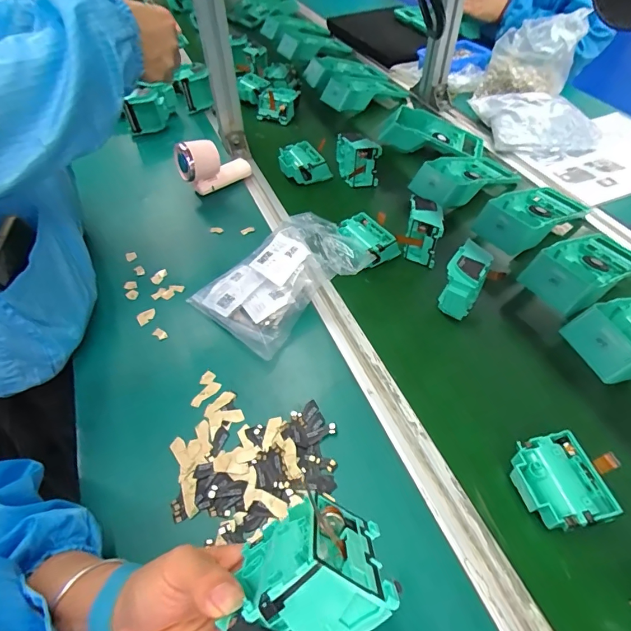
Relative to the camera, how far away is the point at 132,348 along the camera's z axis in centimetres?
51.2

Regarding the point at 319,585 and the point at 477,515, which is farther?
the point at 477,515

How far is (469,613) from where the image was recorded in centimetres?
33.6

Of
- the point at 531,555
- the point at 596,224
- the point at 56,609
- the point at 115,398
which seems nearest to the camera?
the point at 56,609

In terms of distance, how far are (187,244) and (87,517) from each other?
0.404 metres

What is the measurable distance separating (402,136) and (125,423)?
0.643 meters

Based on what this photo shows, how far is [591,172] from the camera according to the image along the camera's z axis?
719 millimetres

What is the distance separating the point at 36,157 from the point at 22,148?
0.011 meters

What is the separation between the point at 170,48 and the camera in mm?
422

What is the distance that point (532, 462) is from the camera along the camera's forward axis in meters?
0.382

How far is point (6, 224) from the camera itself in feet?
1.255

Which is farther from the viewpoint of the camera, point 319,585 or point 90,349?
point 90,349

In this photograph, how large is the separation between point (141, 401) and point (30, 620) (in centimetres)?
24.8

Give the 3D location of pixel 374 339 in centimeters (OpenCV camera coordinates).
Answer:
(7.5, 3.1, 53.4)

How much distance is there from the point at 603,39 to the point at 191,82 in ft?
3.133

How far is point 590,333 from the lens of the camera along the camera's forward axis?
463 mm

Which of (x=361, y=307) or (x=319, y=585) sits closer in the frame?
(x=319, y=585)

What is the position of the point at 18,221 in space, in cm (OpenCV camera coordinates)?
(-29.4, -9.3, 40.5)

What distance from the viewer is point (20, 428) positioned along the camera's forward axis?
21.31 inches

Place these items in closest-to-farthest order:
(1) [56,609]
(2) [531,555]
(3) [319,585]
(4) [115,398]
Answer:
(3) [319,585] → (1) [56,609] → (2) [531,555] → (4) [115,398]

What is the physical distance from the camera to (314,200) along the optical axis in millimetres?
753

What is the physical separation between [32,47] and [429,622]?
54.9 centimetres

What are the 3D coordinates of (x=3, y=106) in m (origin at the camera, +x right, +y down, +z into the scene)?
(-0.228, -0.153, 0.297)
